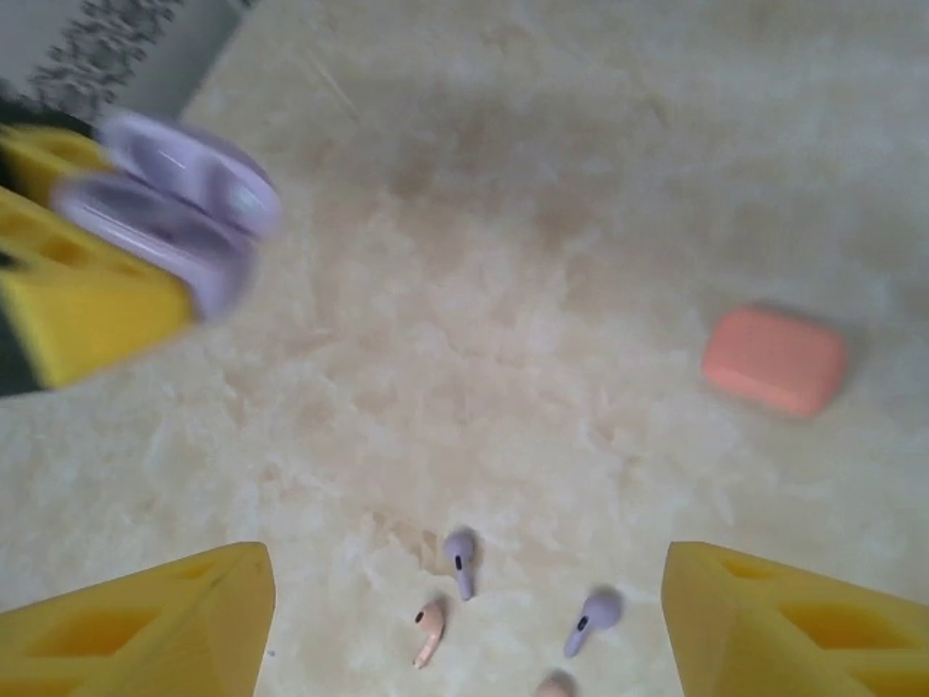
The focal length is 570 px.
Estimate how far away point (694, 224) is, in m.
0.333
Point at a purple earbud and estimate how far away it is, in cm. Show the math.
Position in the image: (459, 545)
Endpoints: (459, 530), (459, 588)
Size in pixels = 588 − 530 = 58 px
Physical size ≈ 3.0 cm
Depth = focal length × physical size / size in pixels = 570 × 3.0 / 58 = 29.5 cm
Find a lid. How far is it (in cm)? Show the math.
Position in the image: (185, 163)
Endpoints: (177, 197), (210, 135)
Size in pixels = √((210 − 177)² + (197 − 135)²) = 70 px
Physical size ≈ 1.9 cm
Depth = focal length × physical size / size in pixels = 570 × 1.9 / 70 = 15.5 cm
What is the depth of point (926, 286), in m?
0.272
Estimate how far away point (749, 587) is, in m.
0.073
